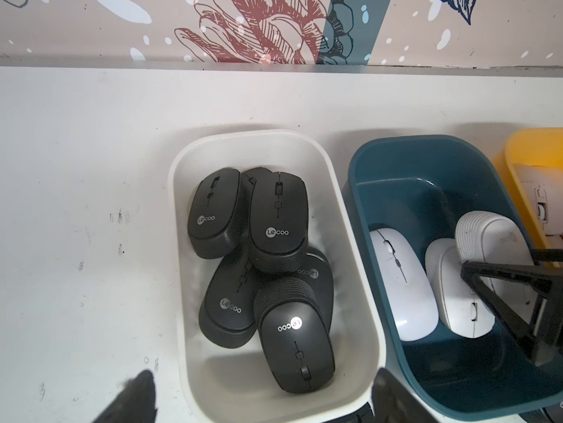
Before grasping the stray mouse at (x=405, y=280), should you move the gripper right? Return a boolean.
True
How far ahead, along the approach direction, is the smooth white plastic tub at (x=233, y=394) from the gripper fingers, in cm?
9.6 centimeters.
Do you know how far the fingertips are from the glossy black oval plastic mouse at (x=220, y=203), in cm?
19.9 centimeters.
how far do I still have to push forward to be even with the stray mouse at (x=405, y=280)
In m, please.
0.162 meters.
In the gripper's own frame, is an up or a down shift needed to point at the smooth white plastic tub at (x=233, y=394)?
Down.
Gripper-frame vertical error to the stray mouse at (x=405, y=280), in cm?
8.3 centimeters down.
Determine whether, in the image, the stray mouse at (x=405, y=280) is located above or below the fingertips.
Above.
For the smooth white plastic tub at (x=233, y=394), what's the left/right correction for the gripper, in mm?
26 millimeters left.
